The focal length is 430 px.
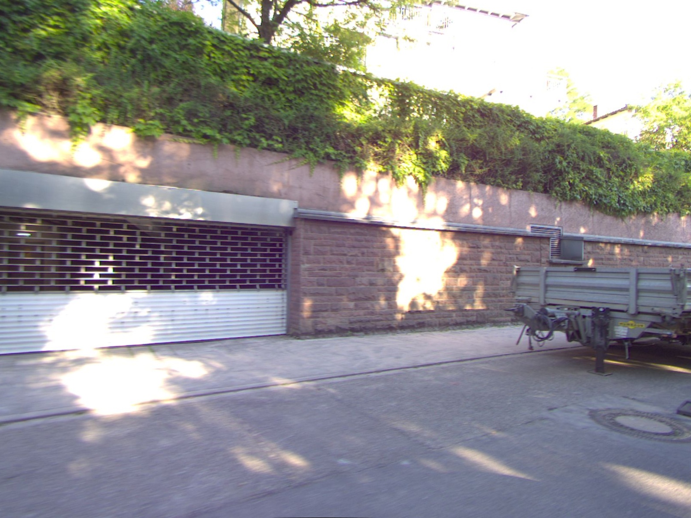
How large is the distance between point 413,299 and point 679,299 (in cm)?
482

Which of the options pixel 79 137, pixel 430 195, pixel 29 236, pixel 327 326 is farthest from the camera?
pixel 29 236

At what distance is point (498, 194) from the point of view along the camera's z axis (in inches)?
475

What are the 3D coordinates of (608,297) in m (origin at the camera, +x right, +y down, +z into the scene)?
(3.87, 0.54, 6.46)

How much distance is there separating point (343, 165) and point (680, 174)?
14885mm

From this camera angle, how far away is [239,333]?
26.3 feet

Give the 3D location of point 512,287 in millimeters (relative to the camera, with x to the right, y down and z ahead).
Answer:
(3003, 491, 7805)

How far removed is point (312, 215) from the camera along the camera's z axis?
8266 mm

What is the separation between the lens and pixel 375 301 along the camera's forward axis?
9.12 metres

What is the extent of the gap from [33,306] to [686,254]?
64.1ft

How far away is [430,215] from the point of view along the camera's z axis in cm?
1076

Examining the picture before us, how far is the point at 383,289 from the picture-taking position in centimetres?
925

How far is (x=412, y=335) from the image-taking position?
8.69 metres

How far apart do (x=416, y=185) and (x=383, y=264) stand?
2.45 m

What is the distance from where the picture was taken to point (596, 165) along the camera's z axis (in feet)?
46.9

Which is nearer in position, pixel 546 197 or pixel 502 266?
pixel 502 266

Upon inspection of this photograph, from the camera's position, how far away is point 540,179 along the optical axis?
13.3 meters

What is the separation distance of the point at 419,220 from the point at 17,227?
37.6 ft

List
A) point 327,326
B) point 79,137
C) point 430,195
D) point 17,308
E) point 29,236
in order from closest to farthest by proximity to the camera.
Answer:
point 17,308, point 79,137, point 327,326, point 430,195, point 29,236

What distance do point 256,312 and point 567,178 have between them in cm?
1055

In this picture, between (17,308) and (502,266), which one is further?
(502,266)

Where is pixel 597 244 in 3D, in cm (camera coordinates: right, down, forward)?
(769, -41, 1340)
